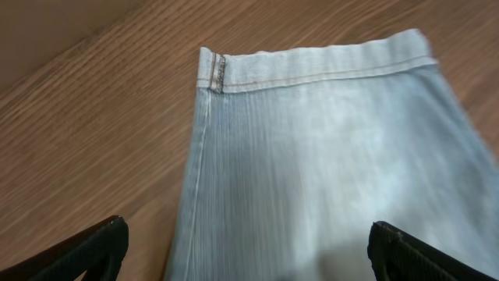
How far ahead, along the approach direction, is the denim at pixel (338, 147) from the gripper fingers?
4.1 inches
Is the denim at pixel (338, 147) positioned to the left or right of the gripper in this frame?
Right
